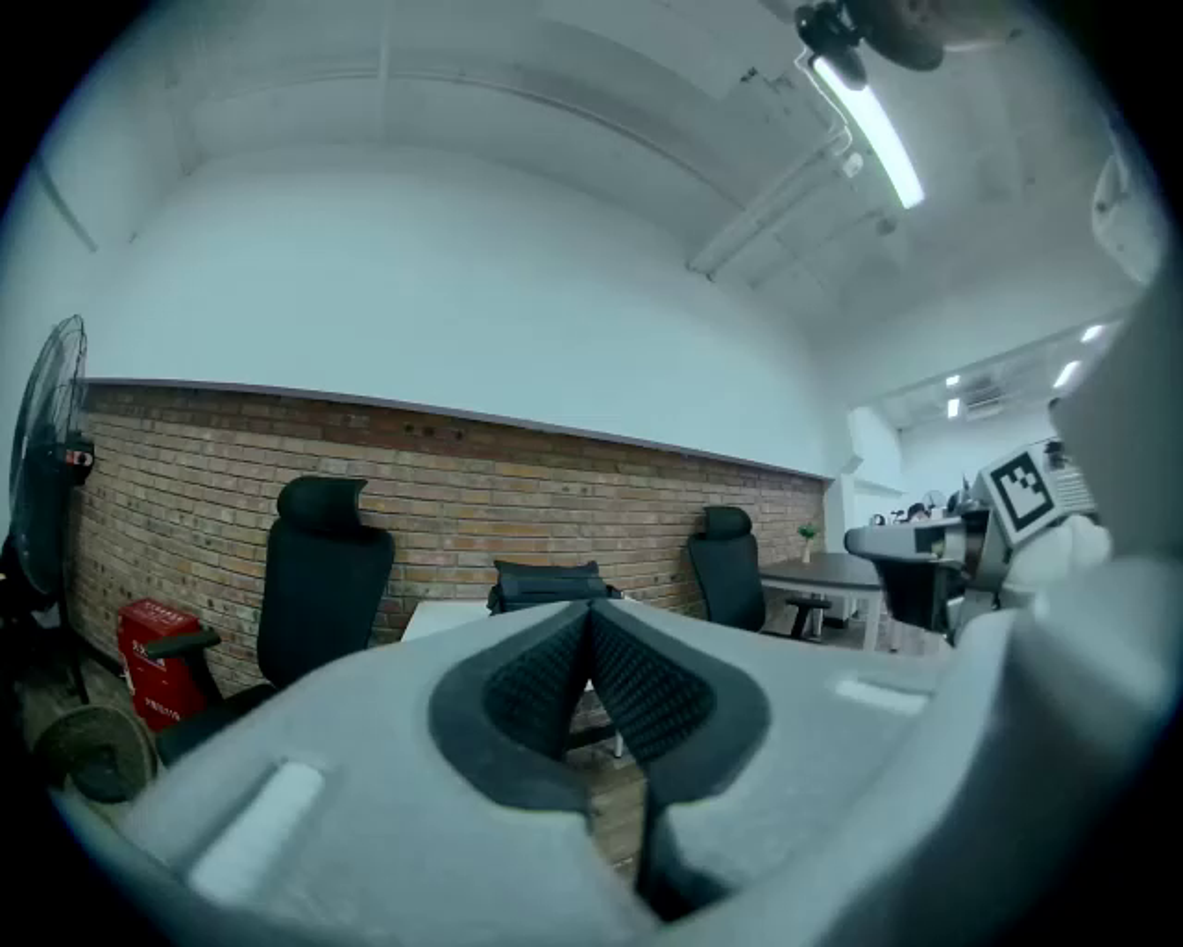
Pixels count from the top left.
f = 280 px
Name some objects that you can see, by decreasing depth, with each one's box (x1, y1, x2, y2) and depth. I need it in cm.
1. black office chair: [688, 507, 832, 640], 130.9 cm
2. black bag: [488, 560, 621, 614], 67.9 cm

